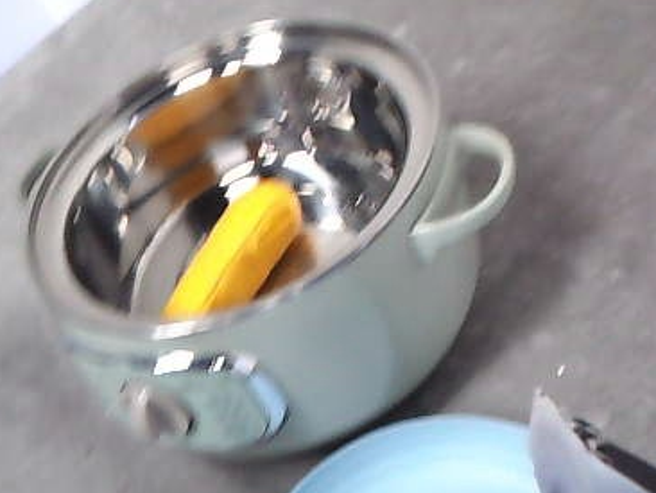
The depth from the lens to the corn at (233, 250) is 18 in.
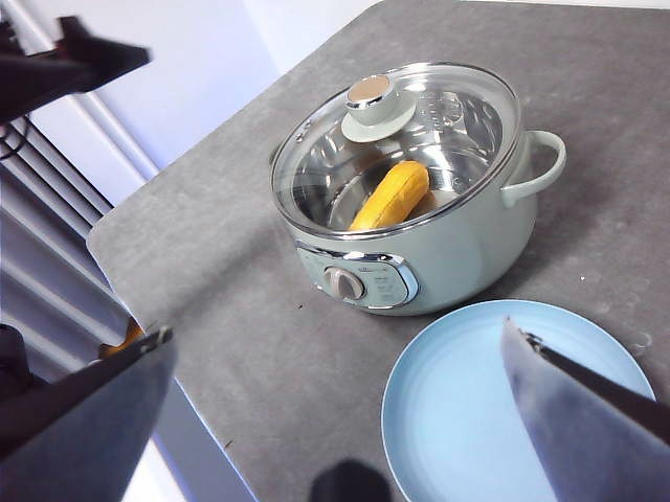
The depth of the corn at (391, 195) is 19 in.
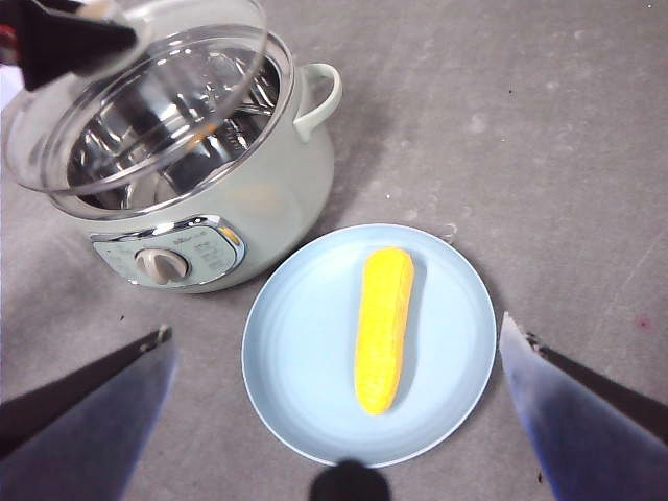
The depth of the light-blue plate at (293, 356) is 15 in.
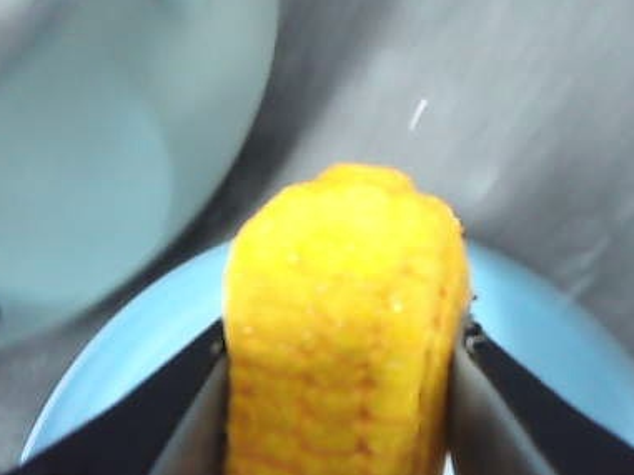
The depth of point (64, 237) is 8 in.
